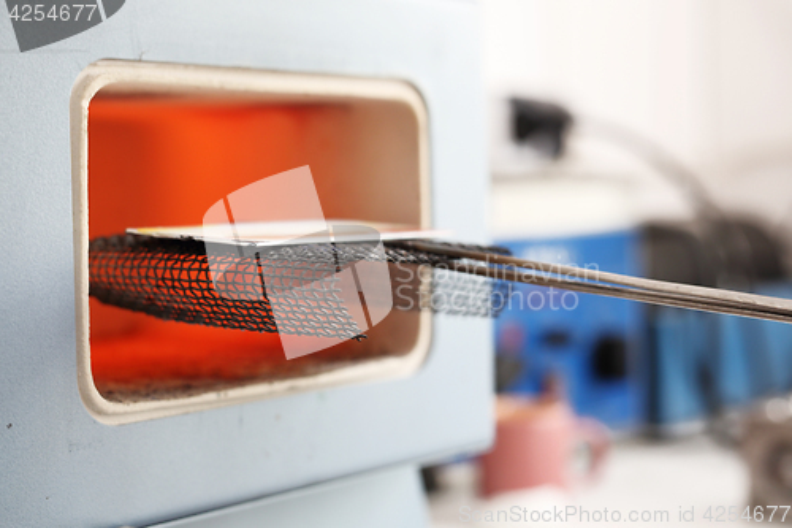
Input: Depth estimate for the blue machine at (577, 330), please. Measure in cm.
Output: 113.2 cm.
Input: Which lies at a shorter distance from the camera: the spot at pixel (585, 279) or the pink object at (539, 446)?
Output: The spot at pixel (585, 279).
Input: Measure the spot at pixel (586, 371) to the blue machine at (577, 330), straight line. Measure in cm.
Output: 4.9 cm.
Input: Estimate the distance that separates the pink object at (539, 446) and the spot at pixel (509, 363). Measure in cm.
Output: 11.6 cm.
